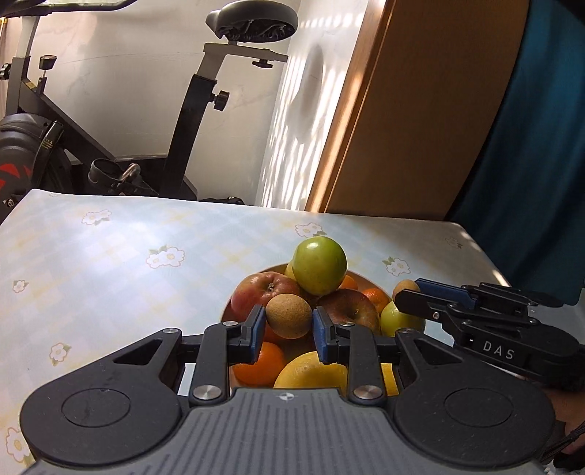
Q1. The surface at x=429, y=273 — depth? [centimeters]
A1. The depth is 37.5 centimeters.

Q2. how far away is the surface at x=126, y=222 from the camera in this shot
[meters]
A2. Roughly 0.315 meters.

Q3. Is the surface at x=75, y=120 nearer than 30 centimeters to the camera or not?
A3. No

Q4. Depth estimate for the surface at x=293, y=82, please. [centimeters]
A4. 67.2 centimeters, roughly.

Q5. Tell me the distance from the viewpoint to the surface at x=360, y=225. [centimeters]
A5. Close to 43.0 centimeters.

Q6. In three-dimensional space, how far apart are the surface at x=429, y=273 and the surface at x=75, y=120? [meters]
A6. Estimated: 1.156 meters.

